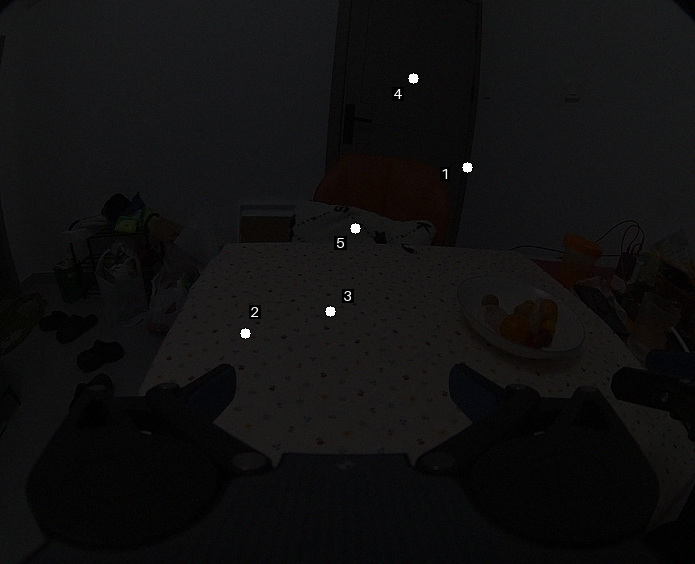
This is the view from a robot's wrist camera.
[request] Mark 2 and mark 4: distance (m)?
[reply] approximately 1.80 meters
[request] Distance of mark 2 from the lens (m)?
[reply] approximately 0.39 meters
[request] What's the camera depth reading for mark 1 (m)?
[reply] approximately 1.84 meters
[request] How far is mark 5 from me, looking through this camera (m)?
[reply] approximately 1.02 meters
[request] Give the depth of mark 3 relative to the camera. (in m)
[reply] approximately 0.45 meters
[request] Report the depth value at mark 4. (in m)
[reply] approximately 1.55 meters
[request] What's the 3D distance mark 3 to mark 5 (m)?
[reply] approximately 0.62 meters
